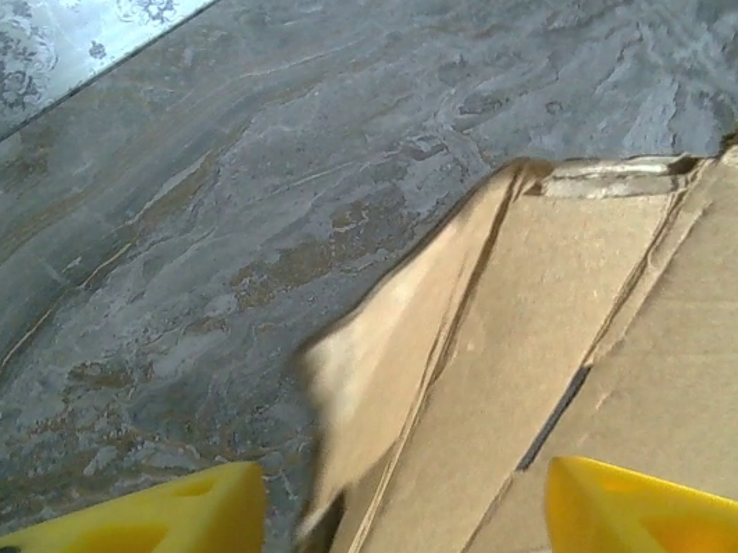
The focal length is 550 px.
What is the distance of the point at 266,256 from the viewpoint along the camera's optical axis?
1.039 feet

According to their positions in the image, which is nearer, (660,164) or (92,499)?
(660,164)

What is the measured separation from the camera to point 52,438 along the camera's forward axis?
262 mm

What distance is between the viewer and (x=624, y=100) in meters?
0.393

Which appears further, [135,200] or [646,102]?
[646,102]

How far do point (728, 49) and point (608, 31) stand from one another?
99 millimetres

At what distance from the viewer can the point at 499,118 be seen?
1.244 feet

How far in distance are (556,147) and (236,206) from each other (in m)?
0.215

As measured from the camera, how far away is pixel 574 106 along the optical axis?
0.388 m

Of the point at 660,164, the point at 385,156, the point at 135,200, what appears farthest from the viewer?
the point at 385,156

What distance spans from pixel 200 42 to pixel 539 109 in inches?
9.97

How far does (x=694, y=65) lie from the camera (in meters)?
0.416

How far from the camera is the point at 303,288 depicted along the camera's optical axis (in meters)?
0.307

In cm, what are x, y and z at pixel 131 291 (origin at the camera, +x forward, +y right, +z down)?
(30.3, -13.0, 0.8)

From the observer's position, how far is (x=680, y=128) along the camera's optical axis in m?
0.381

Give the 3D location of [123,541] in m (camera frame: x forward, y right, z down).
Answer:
(0.072, -0.032, 0.035)

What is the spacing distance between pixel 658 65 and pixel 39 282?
453 mm

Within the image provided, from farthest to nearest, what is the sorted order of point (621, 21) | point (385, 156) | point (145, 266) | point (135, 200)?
point (621, 21) > point (385, 156) > point (135, 200) > point (145, 266)

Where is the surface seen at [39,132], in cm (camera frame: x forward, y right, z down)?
(35.9, -21.2, -9.2)

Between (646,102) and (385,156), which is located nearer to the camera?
(385,156)

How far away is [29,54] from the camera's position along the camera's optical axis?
0.346 meters

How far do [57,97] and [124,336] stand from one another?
0.193 m

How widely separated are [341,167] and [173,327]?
143 millimetres
